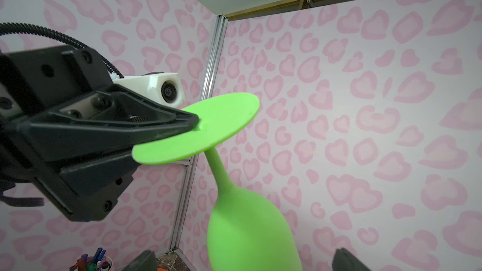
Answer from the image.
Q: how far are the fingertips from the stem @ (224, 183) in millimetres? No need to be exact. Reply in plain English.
The stem @ (224, 183) lies roughly 48 millimetres from the fingertips.
